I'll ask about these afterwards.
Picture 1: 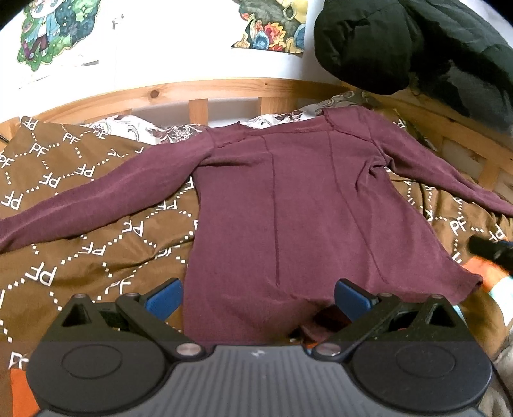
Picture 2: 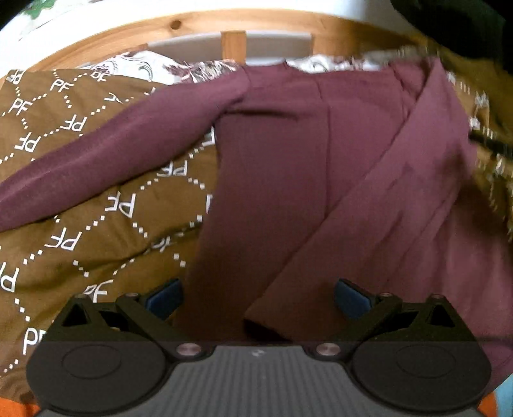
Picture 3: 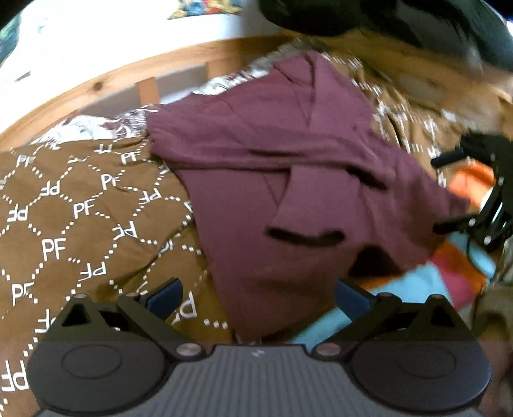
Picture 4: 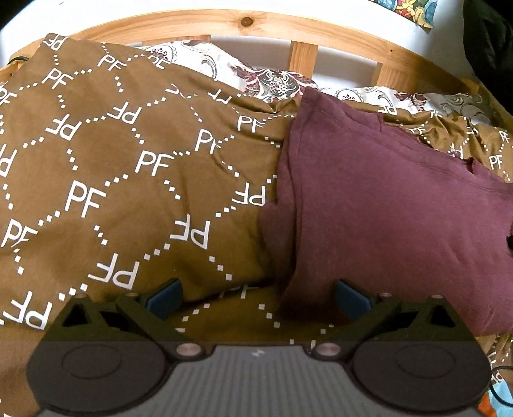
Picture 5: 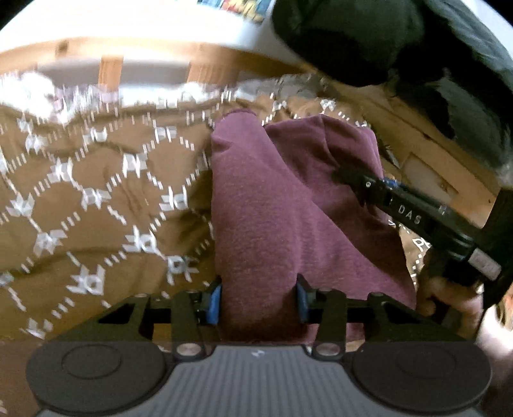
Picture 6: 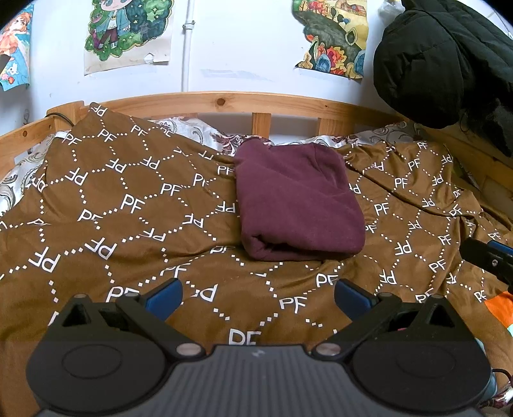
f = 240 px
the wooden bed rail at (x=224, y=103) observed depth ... 54 cm.
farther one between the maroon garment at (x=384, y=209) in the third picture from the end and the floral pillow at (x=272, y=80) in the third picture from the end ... The floral pillow.
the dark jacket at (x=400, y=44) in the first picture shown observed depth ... 31 cm.
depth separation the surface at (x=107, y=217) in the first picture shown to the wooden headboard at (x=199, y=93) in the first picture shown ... 24 cm.
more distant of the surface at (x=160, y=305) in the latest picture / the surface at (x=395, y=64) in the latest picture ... The surface at (x=395, y=64) in the latest picture.
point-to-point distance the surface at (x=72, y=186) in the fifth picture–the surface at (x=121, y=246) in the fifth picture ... 11 cm.
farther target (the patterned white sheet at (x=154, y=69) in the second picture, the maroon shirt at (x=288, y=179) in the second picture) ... The patterned white sheet.
